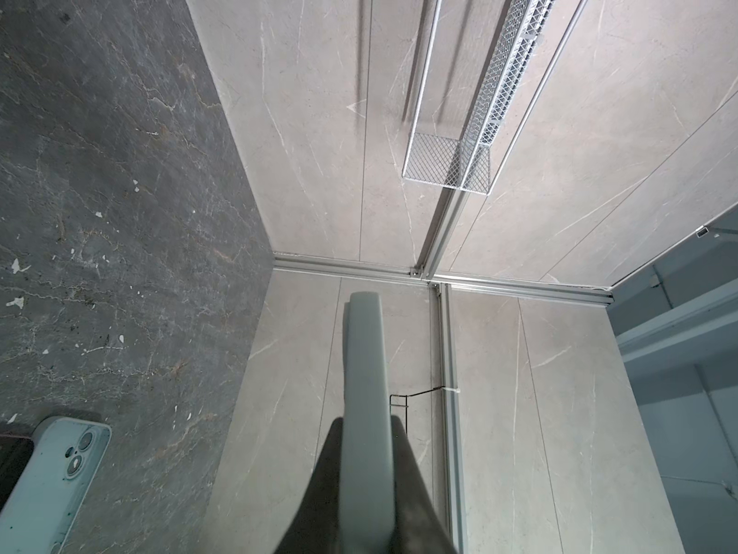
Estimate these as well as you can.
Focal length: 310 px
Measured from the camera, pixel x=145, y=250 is 343 mm away.
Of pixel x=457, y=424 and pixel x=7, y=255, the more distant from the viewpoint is pixel x=457, y=424.
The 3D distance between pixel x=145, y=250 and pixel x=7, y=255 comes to 132 mm.
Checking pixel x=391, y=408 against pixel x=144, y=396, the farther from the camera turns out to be pixel x=391, y=408.
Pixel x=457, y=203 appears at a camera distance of 610 mm.
